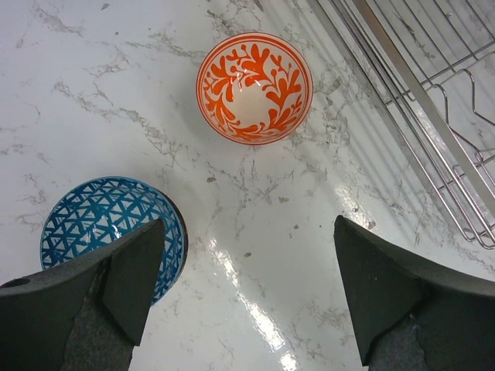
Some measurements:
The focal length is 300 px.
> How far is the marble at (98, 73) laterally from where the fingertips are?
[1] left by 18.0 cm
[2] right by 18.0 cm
1
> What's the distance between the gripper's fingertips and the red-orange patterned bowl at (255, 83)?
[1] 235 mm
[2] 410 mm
1
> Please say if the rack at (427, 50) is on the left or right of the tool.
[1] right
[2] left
1
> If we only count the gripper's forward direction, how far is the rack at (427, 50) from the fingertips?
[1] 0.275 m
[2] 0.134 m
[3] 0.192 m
1
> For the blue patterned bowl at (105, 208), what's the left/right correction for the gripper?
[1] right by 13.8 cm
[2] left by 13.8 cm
2
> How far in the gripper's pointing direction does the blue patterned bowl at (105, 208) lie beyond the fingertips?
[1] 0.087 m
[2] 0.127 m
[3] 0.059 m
1
